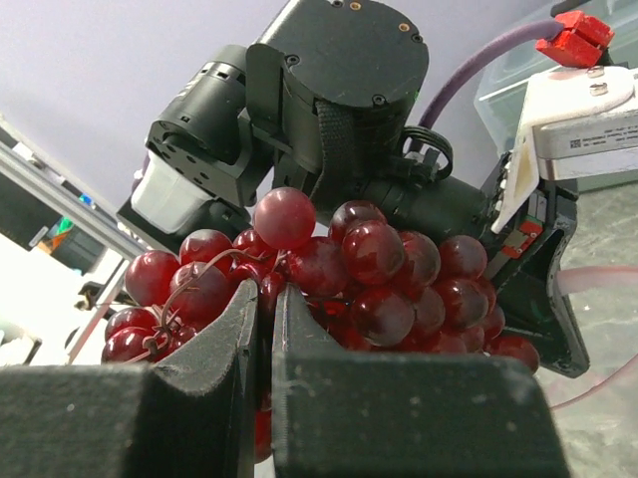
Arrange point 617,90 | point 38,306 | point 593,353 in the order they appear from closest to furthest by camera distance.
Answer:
point 617,90, point 593,353, point 38,306

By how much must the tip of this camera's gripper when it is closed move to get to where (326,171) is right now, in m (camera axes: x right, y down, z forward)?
(0.018, -0.048, 0.045)

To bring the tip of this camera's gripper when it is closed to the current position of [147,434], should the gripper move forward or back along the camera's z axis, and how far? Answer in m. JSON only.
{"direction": "back", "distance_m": 0.115}

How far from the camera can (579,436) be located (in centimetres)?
45.7

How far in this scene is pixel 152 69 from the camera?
0.700 metres

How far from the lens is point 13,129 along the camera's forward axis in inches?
29.17

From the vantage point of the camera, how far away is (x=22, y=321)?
3159 millimetres

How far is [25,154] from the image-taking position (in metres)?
0.783

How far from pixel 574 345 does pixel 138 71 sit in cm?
72.0

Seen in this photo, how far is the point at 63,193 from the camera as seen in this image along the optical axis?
0.756 metres

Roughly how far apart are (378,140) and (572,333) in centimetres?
15.7

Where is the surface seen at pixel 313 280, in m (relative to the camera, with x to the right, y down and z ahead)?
(-0.002, 0.013, 0.136)

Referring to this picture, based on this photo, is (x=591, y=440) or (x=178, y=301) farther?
(x=591, y=440)

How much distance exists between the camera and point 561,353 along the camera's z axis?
25.1cm

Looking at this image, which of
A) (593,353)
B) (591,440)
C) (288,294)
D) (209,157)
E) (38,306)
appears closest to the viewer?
(288,294)

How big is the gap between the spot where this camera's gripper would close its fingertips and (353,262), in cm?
3.0

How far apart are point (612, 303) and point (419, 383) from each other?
596 millimetres

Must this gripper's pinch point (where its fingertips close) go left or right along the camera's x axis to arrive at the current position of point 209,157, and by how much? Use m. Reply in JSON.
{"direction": "left", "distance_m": 0.045}

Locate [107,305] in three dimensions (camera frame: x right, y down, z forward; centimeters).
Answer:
(-48.4, 15.1, 95.5)

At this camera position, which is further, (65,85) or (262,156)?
(65,85)

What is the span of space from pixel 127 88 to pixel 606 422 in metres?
0.802

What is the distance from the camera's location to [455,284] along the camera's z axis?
17.1cm

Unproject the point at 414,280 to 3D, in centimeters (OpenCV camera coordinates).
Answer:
(3.2, 1.4, 15.1)

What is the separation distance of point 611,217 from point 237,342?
2.135 ft

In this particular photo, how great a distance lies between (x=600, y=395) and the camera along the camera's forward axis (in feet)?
1.534

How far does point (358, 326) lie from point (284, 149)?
4.04 inches
